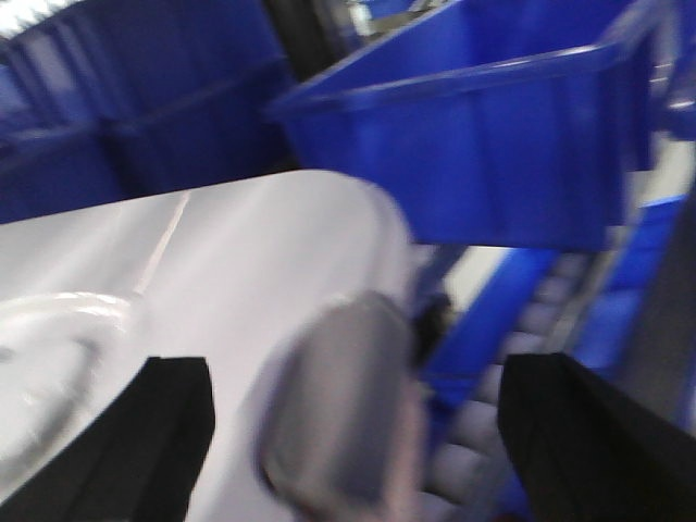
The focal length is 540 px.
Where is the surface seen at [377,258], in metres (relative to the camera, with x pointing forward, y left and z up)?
(0.263, -0.015, -0.007)

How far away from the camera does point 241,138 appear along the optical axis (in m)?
0.826

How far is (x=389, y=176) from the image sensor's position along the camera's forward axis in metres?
0.520

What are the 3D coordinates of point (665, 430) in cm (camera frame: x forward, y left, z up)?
(8.1, -4.7, -2.8)

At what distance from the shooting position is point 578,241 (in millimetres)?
440

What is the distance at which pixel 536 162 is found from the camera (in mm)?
424

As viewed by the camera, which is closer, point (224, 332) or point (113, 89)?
point (224, 332)

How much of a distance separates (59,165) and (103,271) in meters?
0.422

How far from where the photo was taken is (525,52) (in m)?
0.807

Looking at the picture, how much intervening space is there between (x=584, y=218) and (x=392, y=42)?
1.322 ft

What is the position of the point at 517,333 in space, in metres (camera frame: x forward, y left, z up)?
(0.518, -0.162, -0.085)

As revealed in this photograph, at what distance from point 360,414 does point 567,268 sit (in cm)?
39.9

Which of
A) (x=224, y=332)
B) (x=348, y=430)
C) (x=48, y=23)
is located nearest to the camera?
(x=348, y=430)

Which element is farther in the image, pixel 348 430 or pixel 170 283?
pixel 170 283

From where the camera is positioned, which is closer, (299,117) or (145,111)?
(299,117)

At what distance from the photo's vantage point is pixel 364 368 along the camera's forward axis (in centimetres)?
19.3

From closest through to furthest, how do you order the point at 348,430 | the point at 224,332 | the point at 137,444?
the point at 137,444, the point at 348,430, the point at 224,332

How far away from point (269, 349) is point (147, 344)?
76mm

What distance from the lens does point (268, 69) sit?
83.8cm

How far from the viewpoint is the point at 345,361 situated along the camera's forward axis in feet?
0.664

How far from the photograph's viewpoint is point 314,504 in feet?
0.533

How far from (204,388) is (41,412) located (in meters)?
0.190

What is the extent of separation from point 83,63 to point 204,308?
0.563m
